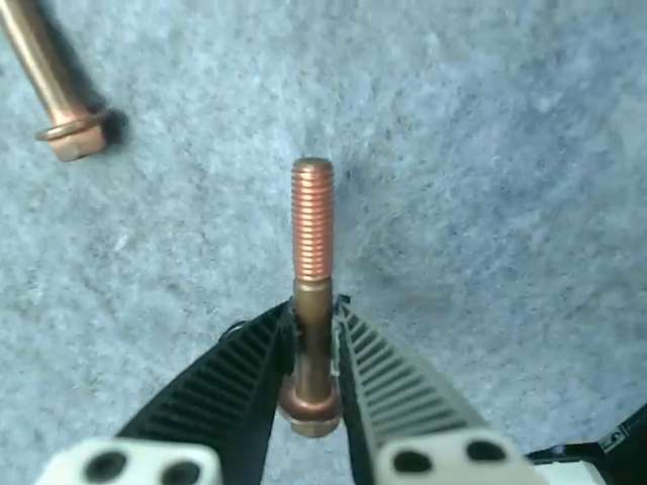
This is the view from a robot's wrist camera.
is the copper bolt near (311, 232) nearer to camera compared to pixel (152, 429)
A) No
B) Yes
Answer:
A)
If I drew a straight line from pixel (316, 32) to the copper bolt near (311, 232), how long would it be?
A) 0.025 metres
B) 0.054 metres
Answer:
B)
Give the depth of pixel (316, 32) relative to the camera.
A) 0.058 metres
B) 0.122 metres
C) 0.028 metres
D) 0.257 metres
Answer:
B)
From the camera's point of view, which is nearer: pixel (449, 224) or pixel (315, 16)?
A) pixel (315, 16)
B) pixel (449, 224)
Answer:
A)
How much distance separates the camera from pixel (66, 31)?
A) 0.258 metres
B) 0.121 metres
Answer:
B)
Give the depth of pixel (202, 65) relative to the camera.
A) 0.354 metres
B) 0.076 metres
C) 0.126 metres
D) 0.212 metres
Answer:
C)
